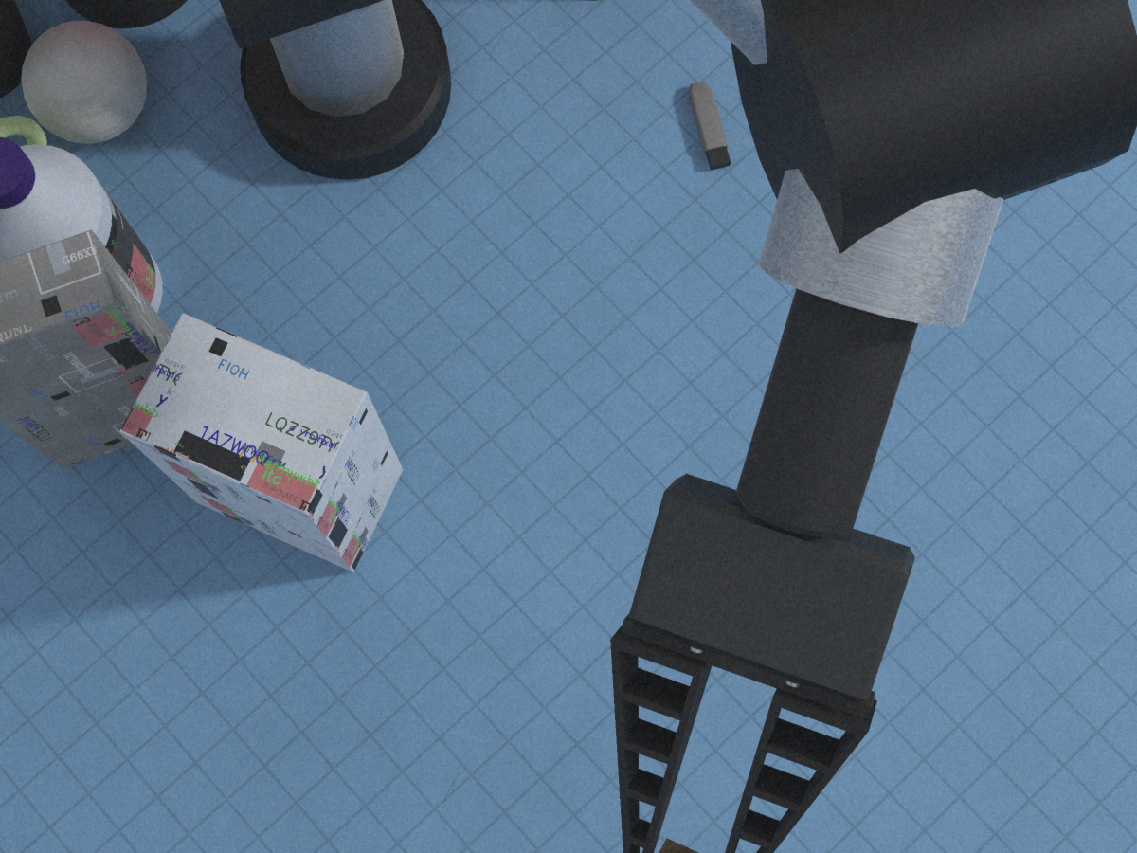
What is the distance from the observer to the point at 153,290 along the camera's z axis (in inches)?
35.81

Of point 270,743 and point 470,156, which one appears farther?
point 470,156

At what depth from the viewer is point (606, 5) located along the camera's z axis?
0.969m

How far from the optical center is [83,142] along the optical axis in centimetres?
92.3

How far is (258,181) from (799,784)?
51.7 centimetres

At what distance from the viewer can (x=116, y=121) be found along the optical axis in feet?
2.990

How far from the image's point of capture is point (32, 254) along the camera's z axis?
73.1cm

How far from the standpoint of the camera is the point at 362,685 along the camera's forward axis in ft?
2.856

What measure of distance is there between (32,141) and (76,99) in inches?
1.29

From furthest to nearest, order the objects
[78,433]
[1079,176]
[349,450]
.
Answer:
[1079,176] → [78,433] → [349,450]

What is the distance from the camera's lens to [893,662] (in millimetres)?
871

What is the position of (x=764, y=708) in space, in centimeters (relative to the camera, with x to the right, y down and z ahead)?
(10.2, 14.6, 86.5)

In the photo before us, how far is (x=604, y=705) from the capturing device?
867 millimetres

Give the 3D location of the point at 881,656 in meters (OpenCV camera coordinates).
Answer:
(0.102, 0.075, 0.545)

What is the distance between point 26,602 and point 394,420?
217 millimetres

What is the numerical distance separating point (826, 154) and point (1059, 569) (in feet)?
1.541

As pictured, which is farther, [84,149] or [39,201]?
[84,149]

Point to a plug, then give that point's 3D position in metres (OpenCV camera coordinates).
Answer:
[709,125], at (0.079, -0.170, 0.939)
